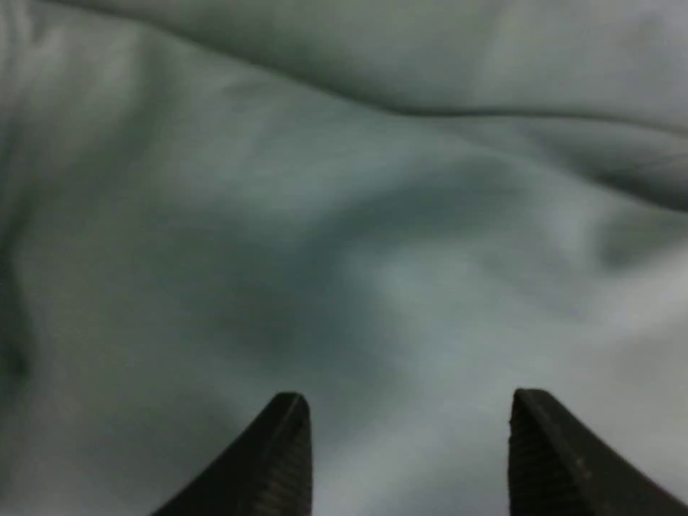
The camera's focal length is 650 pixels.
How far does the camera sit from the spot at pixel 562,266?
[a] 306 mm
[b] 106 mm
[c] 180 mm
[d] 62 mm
c
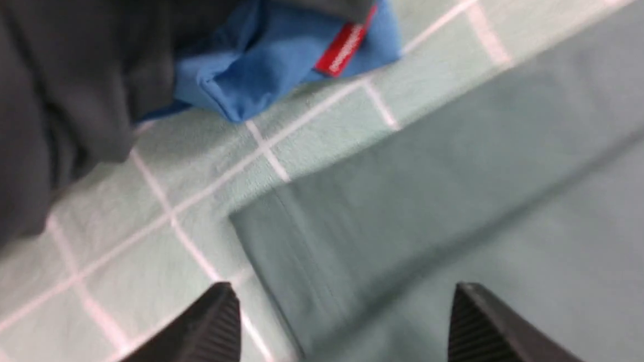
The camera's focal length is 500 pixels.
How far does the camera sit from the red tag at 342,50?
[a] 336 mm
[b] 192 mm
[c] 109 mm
b
